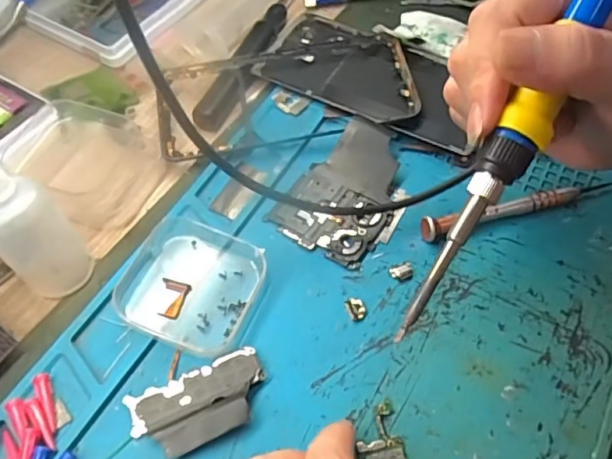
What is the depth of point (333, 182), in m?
0.306
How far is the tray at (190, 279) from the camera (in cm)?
28.5
